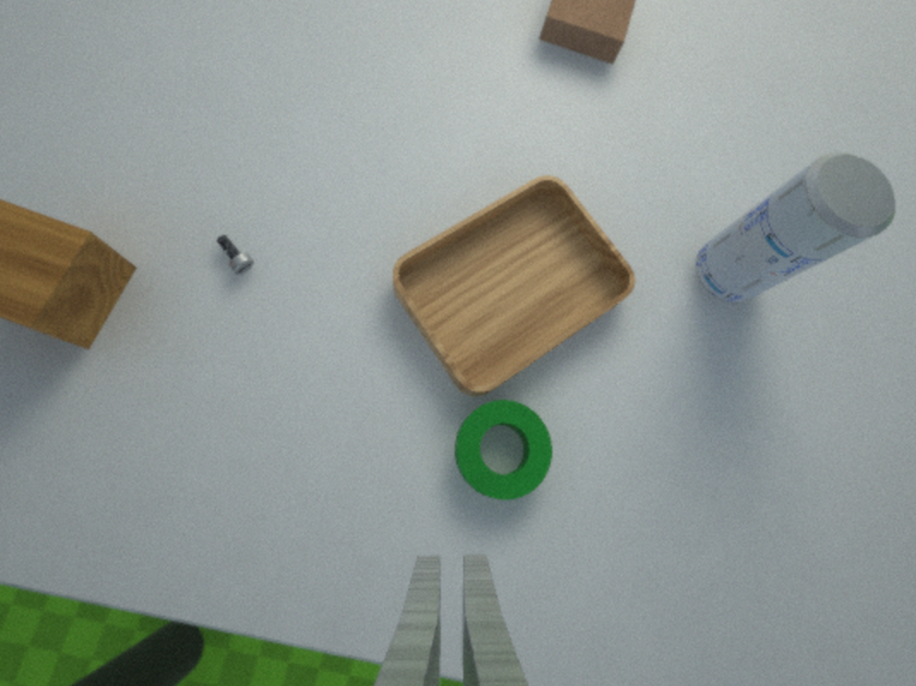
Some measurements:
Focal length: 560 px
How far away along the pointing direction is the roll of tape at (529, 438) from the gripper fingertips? 9.0 in
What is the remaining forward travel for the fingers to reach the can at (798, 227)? 8.2 in
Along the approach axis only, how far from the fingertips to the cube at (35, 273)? 8.2 in
